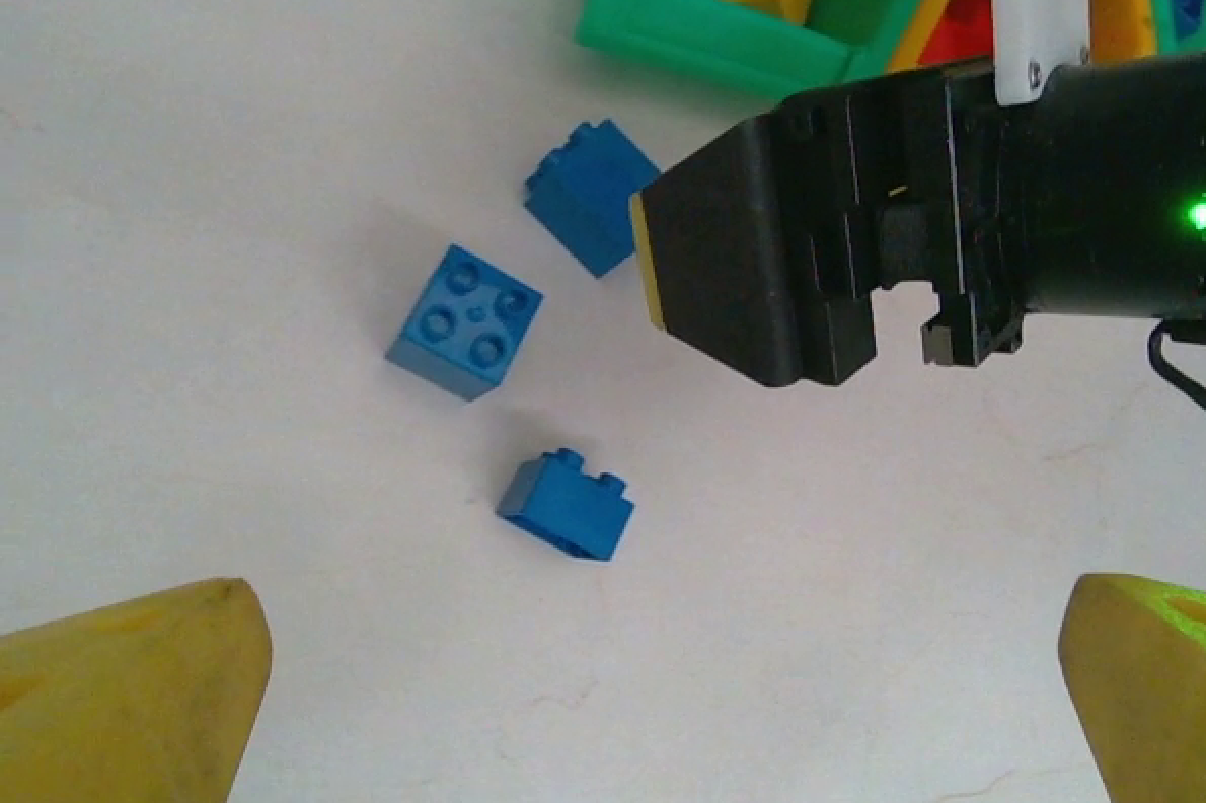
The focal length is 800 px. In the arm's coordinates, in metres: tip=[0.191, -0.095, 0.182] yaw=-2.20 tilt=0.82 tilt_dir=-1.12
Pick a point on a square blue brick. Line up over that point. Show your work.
Square blue brick: at (578, 514)
Where the gripper would land: (411, 567)
Gap right in the picture ~ 0.042 m
Gap up in the picture ~ 0.015 m
Picture right, in the arm's axes = (cos(yaw), sin(yaw)) = (cos(-2.20), sin(-2.20)) = (-0.589, -0.808)
Picture up, in the arm's axes = (-sin(yaw), cos(yaw)) = (0.808, -0.589)
Move = gap right * picture right + gap up * picture up = 0.042 * (-0.589, -0.808) + 0.015 * (0.808, -0.589) = (-0.013, -0.043) m
Target = tip + move = (0.191, -0.095) + (-0.013, -0.043) = (0.178, -0.138) m
Distance to move = sqrt((-0.013)**2 + (-0.043)**2) = 0.045 m
Lined up before moving (within 0.02 m)? 0.045 >= 0.02, so no
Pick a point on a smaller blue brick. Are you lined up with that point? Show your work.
Smaller blue brick: at (461, 333)
Where the gripper would land: (411, 567)
Gap right in the picture ~ 0.003 m
Gap up in the picture ~ 0.065 m
Picture right, in the arm's axes = (cos(yaw), sin(yaw)) = (cos(-2.20), sin(-2.20)) = (-0.589, -0.808)
Picture up, in the arm's axes = (-sin(yaw), cos(yaw)) = (0.808, -0.589)
Move = gap right * picture right + gap up * picture up = 0.003 * (-0.589, -0.808) + 0.065 * (0.808, -0.589) = (0.051, -0.041) m
Target = tip + move = (0.191, -0.095) + (0.051, -0.041) = (0.242, -0.136) m
Distance to move = sqrt(0.051**2 + (-0.041)**2) = 0.065 m
Lined up (within 0.02 m)? 0.065 >= 0.02, so no
